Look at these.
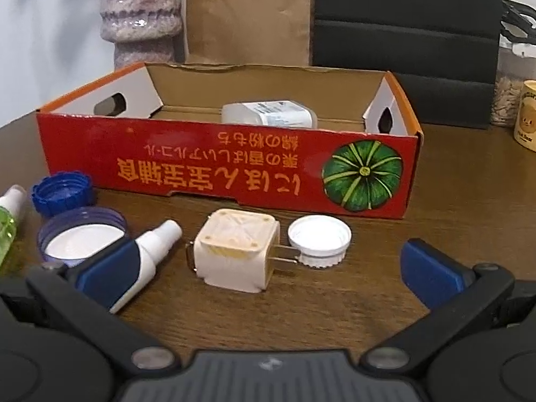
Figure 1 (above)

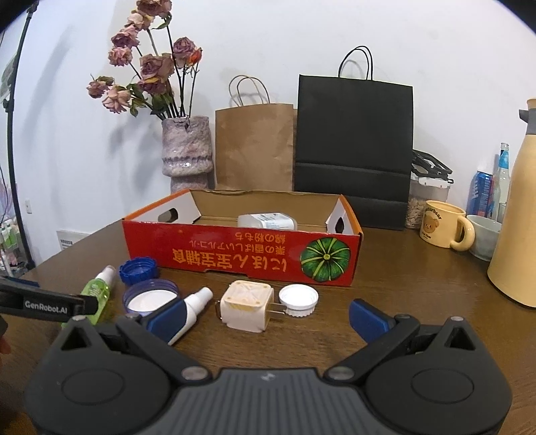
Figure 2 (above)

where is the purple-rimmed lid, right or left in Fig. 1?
Left
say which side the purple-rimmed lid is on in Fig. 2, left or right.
Left
